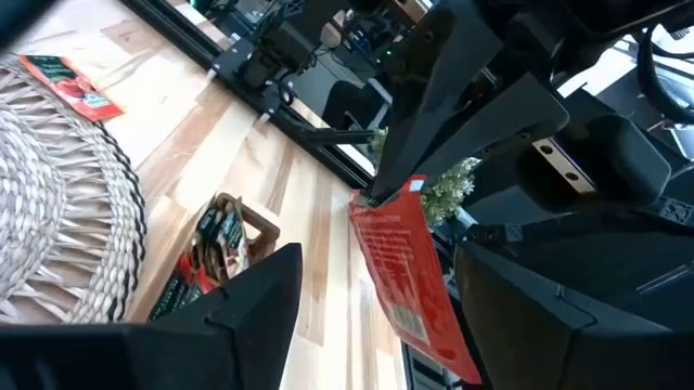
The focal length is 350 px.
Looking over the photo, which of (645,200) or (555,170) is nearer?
(645,200)

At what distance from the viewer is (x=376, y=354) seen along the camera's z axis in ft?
1.463

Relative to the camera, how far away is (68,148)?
302 millimetres

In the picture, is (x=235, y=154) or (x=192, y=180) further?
(x=235, y=154)

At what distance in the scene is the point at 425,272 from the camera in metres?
0.130

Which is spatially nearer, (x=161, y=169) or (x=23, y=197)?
(x=23, y=197)

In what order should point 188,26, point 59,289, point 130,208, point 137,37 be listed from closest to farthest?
point 59,289 → point 130,208 → point 137,37 → point 188,26

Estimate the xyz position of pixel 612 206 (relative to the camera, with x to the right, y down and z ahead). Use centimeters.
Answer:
(13.0, 0.4, 17.2)

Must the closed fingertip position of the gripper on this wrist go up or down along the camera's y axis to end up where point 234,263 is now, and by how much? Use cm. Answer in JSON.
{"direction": "down", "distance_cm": 3.5}

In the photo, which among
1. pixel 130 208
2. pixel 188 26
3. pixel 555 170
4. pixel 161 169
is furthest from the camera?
pixel 188 26

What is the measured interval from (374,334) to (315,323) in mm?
109

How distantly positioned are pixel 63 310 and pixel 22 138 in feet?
0.491

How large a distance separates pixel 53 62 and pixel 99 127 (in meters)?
0.079

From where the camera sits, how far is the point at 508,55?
0.159m

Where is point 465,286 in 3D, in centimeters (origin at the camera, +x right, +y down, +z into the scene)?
(3.2, 2.4, 9.7)

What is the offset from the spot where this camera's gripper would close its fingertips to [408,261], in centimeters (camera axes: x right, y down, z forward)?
(1.3, 0.6, 2.9)

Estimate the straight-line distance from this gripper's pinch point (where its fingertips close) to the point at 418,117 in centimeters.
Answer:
6.6

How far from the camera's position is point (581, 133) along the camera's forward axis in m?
0.170

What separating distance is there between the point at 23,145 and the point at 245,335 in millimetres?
324

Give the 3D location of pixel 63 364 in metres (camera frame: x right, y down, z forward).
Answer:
(-0.029, 0.017, 0.035)

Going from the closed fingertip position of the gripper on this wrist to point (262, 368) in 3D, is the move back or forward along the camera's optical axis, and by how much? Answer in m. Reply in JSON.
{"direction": "back", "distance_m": 0.037}

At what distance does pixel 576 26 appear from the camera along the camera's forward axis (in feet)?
0.504

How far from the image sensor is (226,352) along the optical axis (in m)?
0.056

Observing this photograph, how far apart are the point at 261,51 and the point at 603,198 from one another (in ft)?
1.735

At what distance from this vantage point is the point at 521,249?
79.8cm

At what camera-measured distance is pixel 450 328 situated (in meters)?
0.126

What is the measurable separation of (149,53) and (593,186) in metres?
0.543
